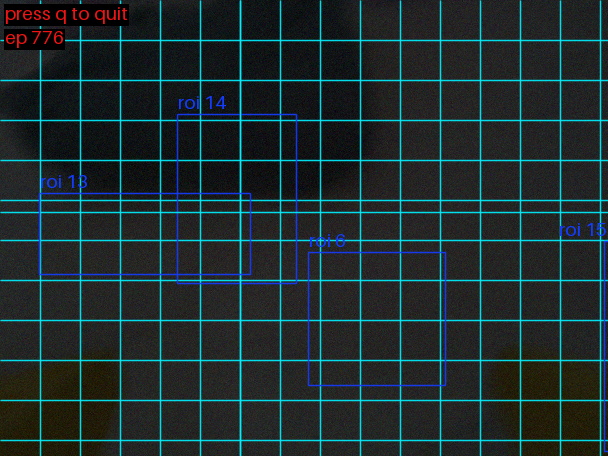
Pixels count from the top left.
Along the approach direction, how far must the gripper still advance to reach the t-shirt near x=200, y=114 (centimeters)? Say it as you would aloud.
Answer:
Fourteen centimetres.
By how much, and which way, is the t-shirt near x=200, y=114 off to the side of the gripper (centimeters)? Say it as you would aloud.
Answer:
Six centimetres to the left.
